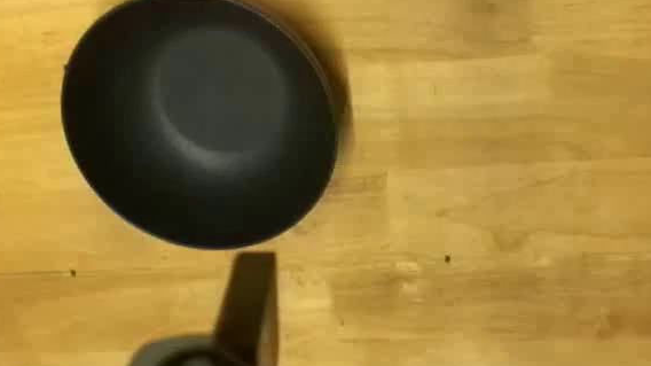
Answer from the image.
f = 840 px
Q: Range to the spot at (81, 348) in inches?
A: about 28.0 in
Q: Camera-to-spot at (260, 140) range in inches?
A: about 23.5 in
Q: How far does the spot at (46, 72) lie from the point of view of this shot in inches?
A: about 23.8 in
